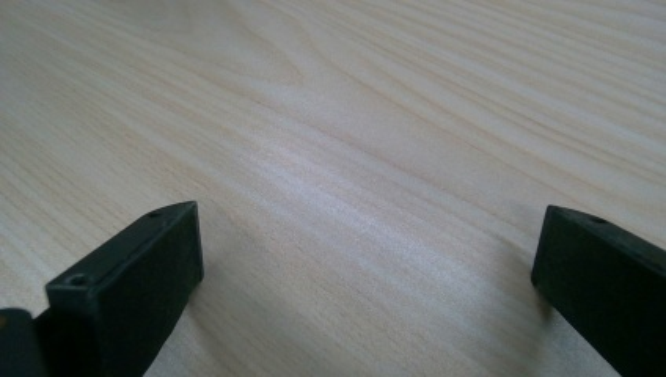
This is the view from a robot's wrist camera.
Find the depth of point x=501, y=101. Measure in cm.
12.5 cm.

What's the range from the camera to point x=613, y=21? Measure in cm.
14.6 cm.

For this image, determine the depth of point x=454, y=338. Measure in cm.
8.8 cm.

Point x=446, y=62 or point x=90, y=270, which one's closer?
Point x=90, y=270.

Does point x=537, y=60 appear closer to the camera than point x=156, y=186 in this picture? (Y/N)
N.

